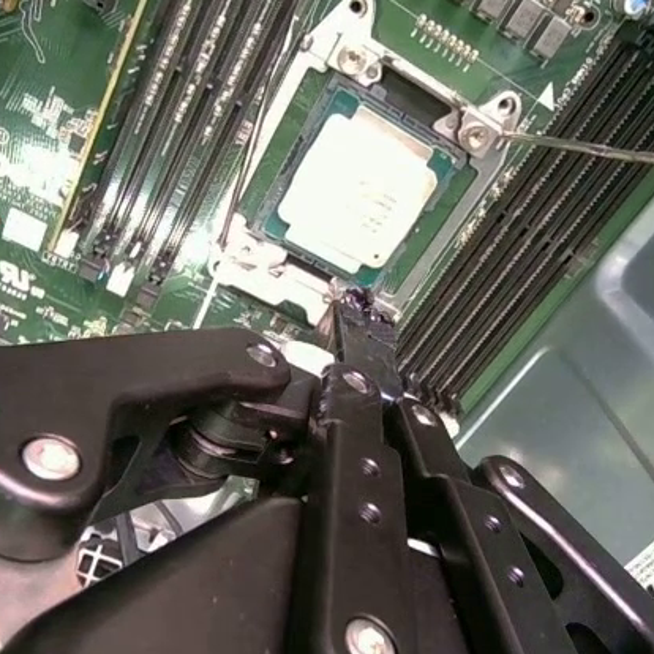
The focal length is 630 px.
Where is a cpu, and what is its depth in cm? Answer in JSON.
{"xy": [359, 188], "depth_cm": 20.4}
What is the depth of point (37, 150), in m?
0.20
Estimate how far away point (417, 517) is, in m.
0.11
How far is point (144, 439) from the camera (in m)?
0.10
